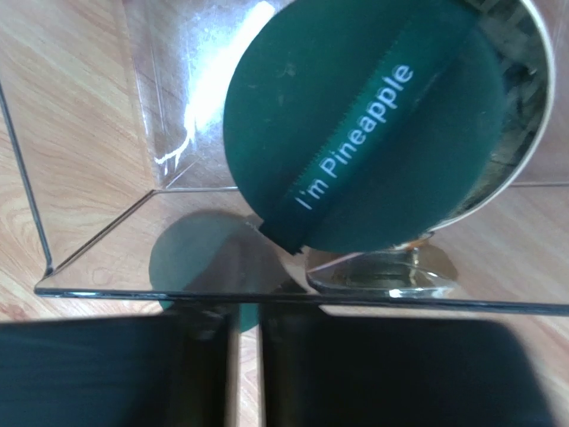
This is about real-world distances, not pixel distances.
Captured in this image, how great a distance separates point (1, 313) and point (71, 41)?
13.9 centimetres

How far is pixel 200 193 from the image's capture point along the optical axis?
5.71 inches

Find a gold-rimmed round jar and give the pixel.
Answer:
[542,116]

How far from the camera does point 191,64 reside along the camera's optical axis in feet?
0.42

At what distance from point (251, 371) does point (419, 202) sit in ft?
0.42

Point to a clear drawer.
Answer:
(83,178)

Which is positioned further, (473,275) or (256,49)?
(473,275)

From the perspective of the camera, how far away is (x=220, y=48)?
0.13 metres

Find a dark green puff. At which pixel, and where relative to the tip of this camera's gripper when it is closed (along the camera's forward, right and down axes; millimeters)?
[377,126], offset (-78, 30, -32)

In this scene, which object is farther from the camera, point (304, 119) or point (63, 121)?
point (63, 121)

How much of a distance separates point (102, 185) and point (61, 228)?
3.1 centimetres

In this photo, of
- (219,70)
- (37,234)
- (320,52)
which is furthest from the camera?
(37,234)

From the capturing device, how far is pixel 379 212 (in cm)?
8.1

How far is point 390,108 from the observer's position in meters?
0.07

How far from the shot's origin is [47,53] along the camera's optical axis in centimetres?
13.3

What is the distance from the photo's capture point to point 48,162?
148mm

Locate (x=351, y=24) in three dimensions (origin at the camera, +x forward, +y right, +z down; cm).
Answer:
(7.1, 1.2, -3.5)

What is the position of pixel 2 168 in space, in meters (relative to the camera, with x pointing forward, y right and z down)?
(0.151, -0.119, -0.019)

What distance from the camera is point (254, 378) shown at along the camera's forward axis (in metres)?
0.18

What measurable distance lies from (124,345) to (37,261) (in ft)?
0.55
